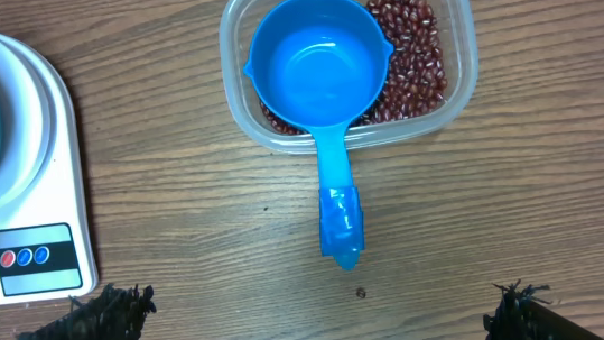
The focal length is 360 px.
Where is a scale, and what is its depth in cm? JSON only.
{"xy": [33, 137], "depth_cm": 27.1}
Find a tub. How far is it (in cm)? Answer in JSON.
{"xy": [458, 46], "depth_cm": 23.3}
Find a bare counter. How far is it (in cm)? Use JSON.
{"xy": [548, 204], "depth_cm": 29.4}
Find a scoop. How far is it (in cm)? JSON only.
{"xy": [318, 73], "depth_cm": 26.8}
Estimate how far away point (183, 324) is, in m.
0.306
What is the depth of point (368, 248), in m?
0.300
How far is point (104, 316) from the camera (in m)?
0.079
